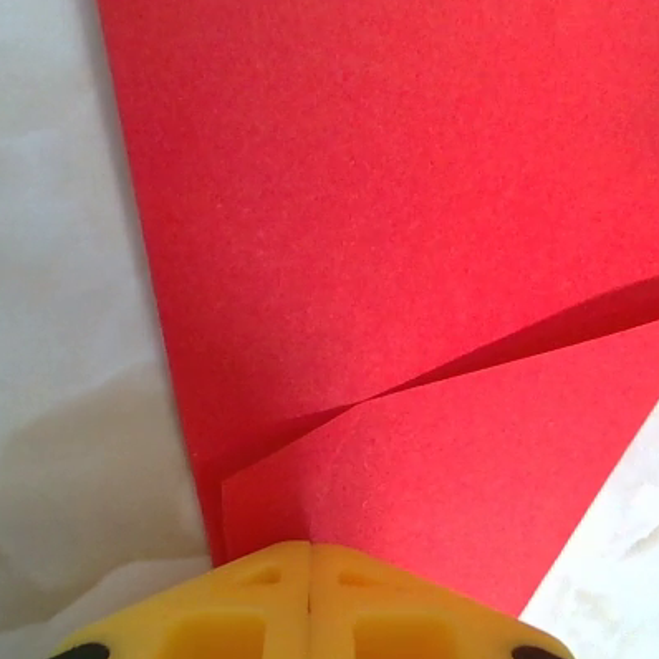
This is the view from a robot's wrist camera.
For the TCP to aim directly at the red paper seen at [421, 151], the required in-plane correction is 1.4 centimetres right and 5.6 centimetres up.
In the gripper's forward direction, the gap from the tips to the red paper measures 1.9 centimetres.
